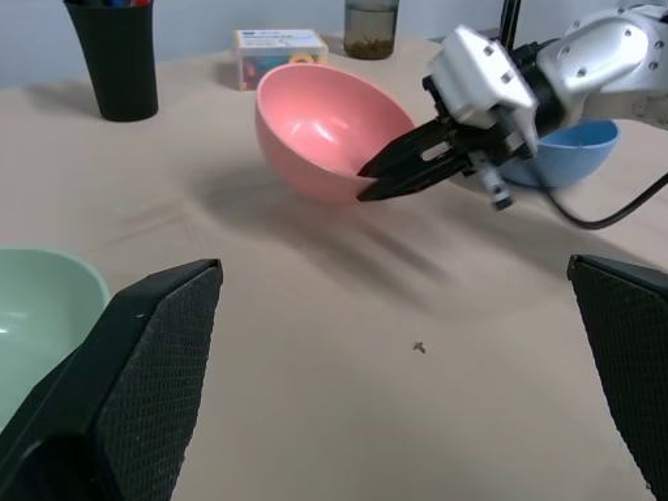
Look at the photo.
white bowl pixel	Not in view
the pink bowl z-depth	42 cm
